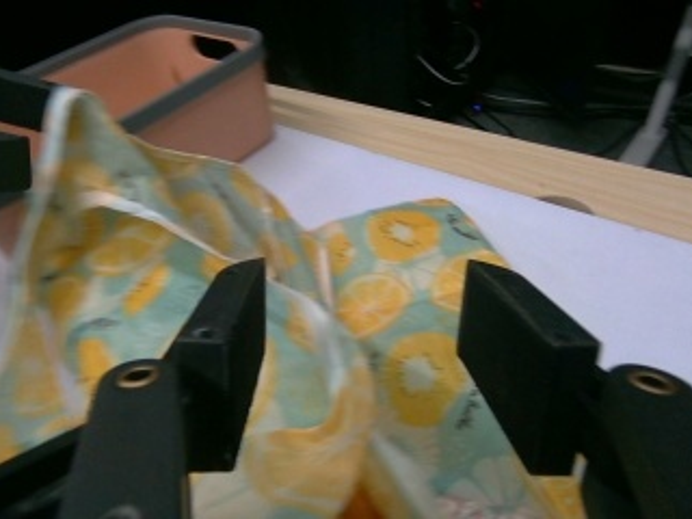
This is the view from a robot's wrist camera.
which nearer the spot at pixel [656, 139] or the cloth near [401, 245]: cloth near [401, 245]
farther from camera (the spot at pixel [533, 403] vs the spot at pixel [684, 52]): spot at pixel [684, 52]
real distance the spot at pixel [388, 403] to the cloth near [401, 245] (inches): 4.1
